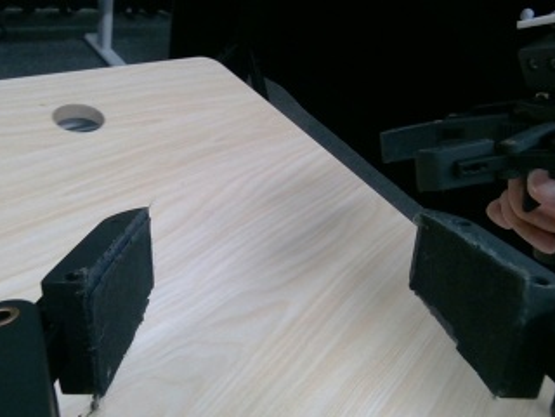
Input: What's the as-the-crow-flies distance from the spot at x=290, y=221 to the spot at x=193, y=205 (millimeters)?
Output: ~98 millimeters
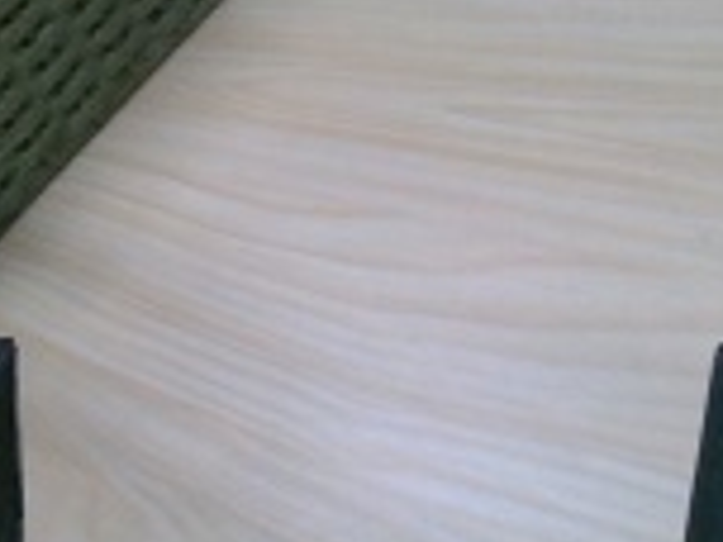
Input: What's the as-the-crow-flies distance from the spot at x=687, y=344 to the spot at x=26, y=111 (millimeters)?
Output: ~260 millimeters
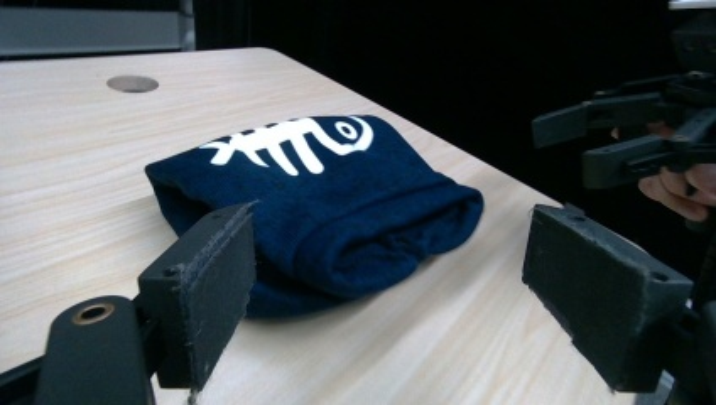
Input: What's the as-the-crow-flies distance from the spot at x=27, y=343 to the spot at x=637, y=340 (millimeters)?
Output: ~238 millimeters
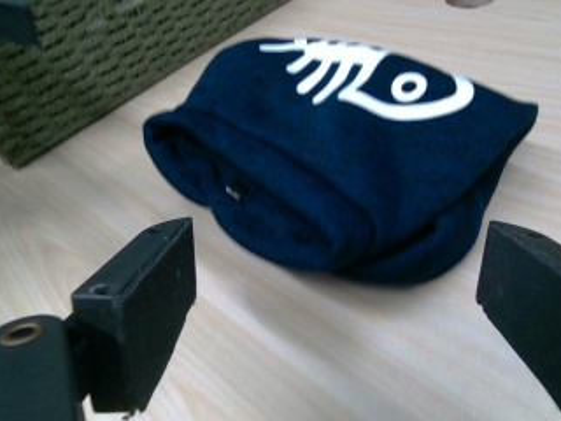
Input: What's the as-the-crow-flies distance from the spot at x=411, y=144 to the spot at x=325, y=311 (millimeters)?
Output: ~98 millimeters
